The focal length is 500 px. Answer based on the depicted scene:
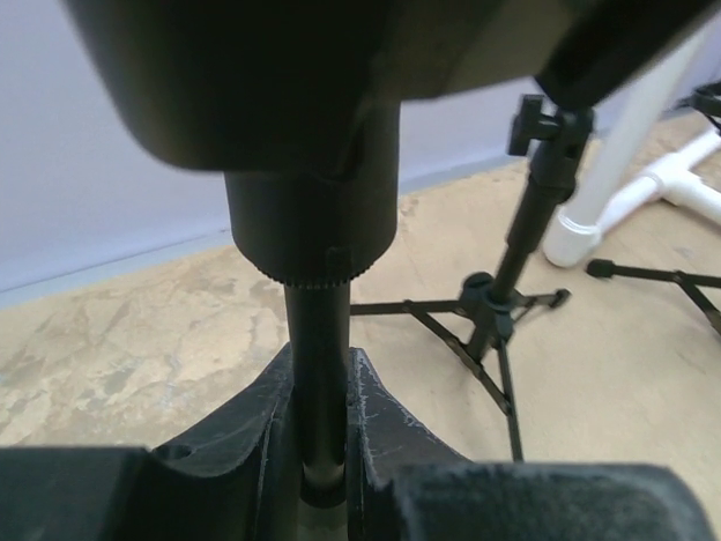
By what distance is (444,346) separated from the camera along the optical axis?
365 mm

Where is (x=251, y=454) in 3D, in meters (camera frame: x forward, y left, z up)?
(0.071, 0.016, -0.027)

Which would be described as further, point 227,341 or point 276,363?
point 227,341

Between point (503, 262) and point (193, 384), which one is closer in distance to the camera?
point (503, 262)

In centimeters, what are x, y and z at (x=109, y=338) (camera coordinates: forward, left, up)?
(34.2, 17.6, -4.7)

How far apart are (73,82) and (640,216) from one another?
0.51 meters

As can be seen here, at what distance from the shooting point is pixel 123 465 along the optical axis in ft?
0.11

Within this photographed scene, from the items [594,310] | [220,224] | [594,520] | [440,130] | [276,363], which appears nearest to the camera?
[594,520]

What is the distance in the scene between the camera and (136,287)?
377 millimetres

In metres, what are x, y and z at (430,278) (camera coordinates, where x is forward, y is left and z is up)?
(0.414, -0.058, -0.006)

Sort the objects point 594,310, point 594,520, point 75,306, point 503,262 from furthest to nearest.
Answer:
point 594,310 → point 75,306 → point 503,262 → point 594,520

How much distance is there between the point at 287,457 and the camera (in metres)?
0.10

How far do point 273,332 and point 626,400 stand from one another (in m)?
0.26

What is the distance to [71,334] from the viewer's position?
34.0cm

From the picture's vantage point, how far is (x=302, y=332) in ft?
0.29

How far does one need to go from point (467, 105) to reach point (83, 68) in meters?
0.35

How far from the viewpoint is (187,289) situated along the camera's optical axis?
1.247ft

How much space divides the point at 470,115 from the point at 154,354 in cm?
38.0

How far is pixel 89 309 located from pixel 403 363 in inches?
9.13

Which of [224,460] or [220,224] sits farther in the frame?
[220,224]

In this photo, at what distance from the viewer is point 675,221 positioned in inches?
19.78

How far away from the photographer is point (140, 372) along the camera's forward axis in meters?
0.33

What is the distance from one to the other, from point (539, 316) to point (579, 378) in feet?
0.19
